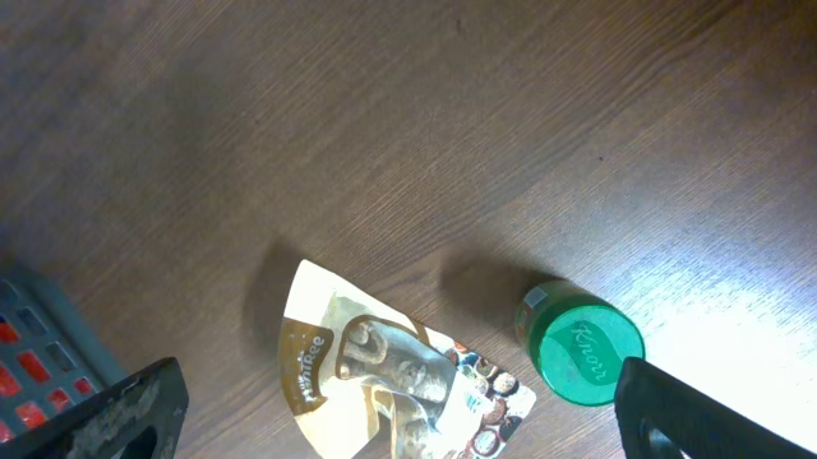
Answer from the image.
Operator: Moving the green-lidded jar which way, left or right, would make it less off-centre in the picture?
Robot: Left
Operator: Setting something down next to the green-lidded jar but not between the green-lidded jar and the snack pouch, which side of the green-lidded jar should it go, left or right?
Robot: Right
